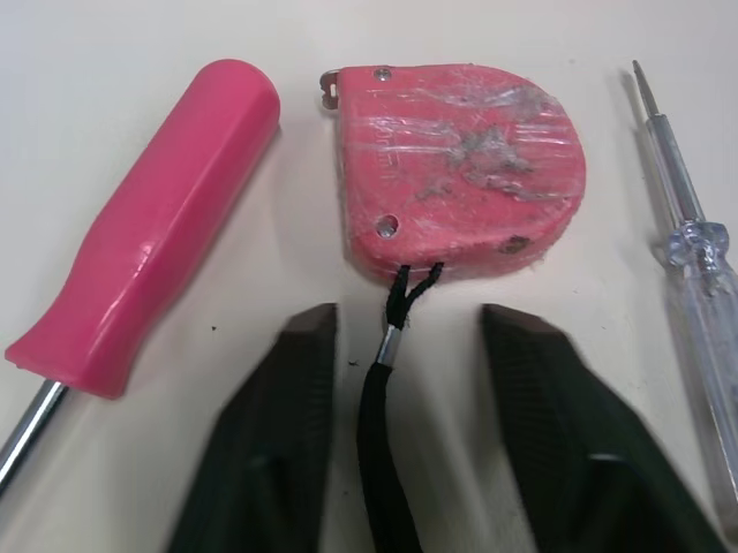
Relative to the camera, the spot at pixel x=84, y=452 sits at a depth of 8.7 cm.
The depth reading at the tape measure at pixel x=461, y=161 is 9.9 cm.
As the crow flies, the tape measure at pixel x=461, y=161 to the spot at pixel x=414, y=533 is 7.4 cm.
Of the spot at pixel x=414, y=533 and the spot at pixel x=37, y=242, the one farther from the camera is the spot at pixel x=37, y=242.
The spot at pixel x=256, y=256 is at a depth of 10.6 cm.
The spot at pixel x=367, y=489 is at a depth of 8.3 cm.
